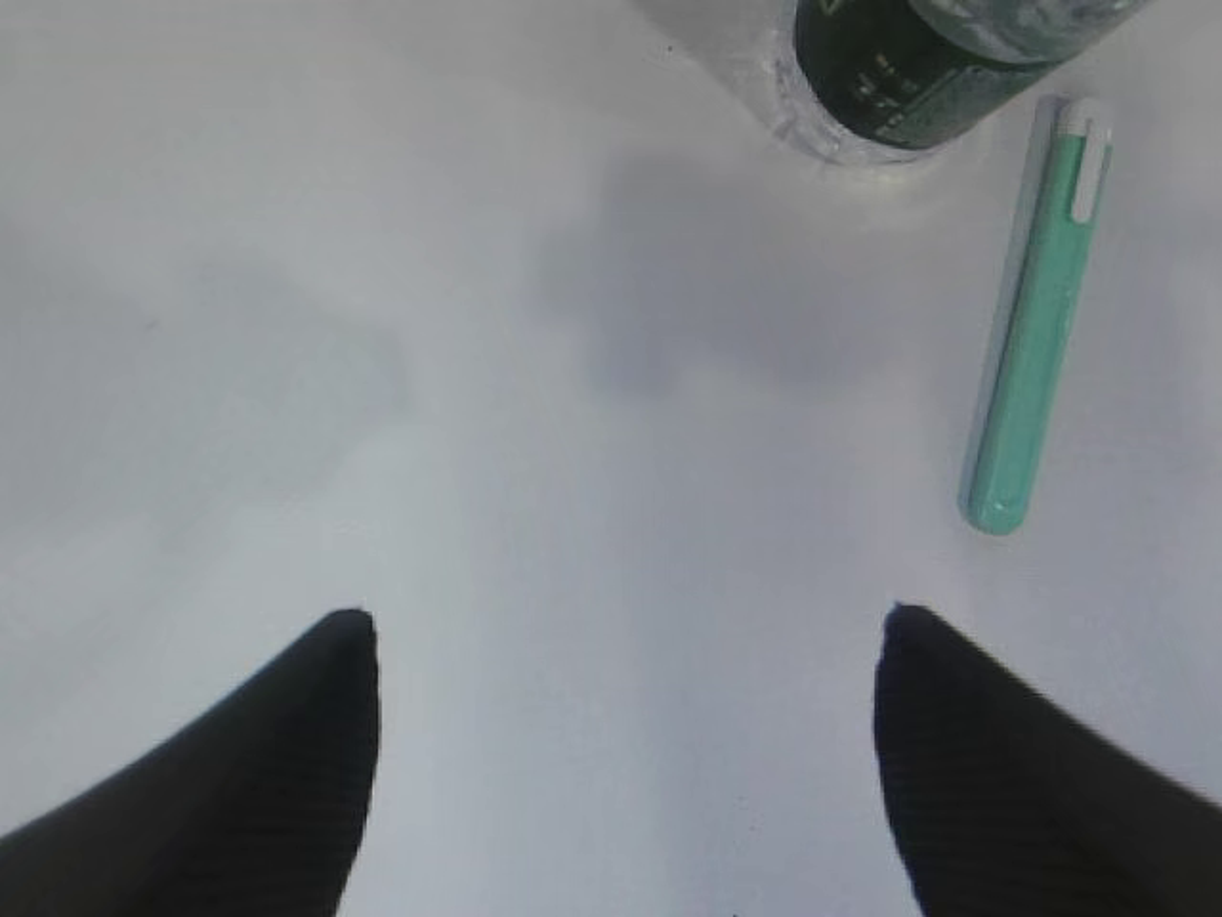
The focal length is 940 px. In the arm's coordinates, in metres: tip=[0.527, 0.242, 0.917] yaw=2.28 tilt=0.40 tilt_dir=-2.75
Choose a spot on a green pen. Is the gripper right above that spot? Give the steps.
Green pen: pixel (1066, 211)
Going straight down, the gripper lands at: (556, 556)
Error right in the picture: about 0.143 m
Error up in the picture: about 0.099 m
Picture right, in the arm's axes = (cos(yaw), sin(yaw)) = (cos(2.28), sin(2.28)) = (-0.651, 0.759)
Picture up, in the arm's axes = (-sin(yaw), cos(yaw)) = (-0.759, -0.651)
Move = error right * picture right + error up * picture up = 0.143 * (-0.651, 0.759) + 0.099 * (-0.759, -0.651) = (-0.168, 0.044) m
Goal = tip + move = (0.527, 0.242) + (-0.168, 0.044) = (0.359, 0.286) m
Distance to move = sqrt((-0.168)^2 + 0.044^2) = 0.174 m
Lined up (within 0.02 m)? 0.174 >= 0.02, so no
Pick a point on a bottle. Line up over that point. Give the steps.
Bottle: pixel (902, 75)
Going straight down, the gripper lands at: (556, 556)
Error right in the picture: about 0.071 m
Error up in the picture: about 0.115 m
Picture right, in the arm's axes = (cos(yaw), sin(yaw)) = (cos(2.28), sin(2.28)) = (-0.651, 0.759)
Picture up, in the arm's axes = (-sin(yaw), cos(yaw)) = (-0.759, -0.651)
Move = error right * picture right + error up * picture up = 0.071 * (-0.651, 0.759) + 0.115 * (-0.759, -0.651) = (-0.134, -0.021) m
Goal = tip + move = (0.527, 0.242) + (-0.134, -0.021) = (0.393, 0.221) m
Distance to move = sqrt((-0.134)^2 + (-0.021)^2) = 0.136 m
Already lined up (within 0.02 m)? 0.136 >= 0.02, so no
